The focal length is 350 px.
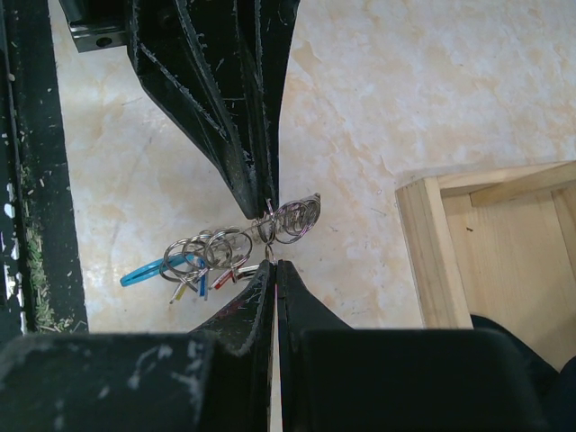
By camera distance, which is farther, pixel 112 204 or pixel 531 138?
pixel 531 138

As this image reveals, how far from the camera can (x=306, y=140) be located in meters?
0.365

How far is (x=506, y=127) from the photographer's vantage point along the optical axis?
446 mm

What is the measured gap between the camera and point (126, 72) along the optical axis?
1.076 feet

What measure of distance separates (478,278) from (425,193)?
13.1cm

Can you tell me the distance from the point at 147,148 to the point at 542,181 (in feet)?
1.188

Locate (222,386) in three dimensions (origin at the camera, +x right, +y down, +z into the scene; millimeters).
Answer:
(-7, 17, 35)

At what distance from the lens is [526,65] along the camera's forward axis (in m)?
0.477

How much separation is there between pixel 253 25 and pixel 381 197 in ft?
0.953

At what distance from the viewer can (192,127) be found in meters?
0.153

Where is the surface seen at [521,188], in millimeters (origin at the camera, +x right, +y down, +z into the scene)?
(227, -30, 339)

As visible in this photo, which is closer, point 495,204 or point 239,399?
point 239,399

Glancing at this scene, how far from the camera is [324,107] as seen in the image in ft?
1.241

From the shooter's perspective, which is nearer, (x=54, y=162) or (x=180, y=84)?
(x=180, y=84)

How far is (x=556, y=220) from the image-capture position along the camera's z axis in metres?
0.432

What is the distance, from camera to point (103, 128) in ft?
1.027

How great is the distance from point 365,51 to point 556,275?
34.9 centimetres
